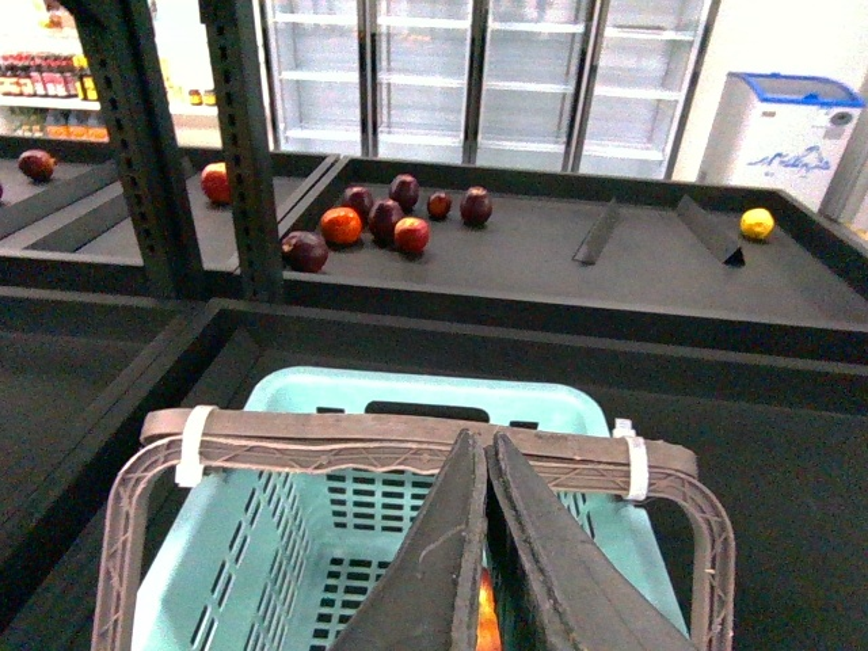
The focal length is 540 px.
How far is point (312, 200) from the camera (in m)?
1.266
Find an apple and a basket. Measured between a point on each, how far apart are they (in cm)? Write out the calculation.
Apple: at (411, 231), depth ≈ 115.8 cm
Basket: at (269, 559), depth ≈ 43.6 cm
Offset in the image plane ≈ 41.0 cm
Depth offset = 115.8 - 43.6 = 72.2 cm
Distance = √(offset in the image plane² + depth offset²) = √(41.0² + 72.2²) = 83.0 cm
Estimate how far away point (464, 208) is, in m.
1.318
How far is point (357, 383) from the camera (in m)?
0.465
